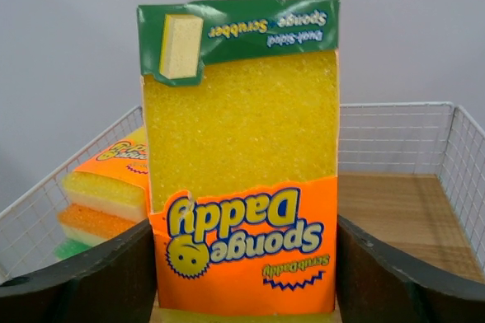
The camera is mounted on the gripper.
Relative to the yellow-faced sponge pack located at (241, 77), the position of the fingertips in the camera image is lower.
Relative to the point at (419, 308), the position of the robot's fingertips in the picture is higher.
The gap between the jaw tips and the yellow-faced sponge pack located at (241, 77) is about 3 inches.
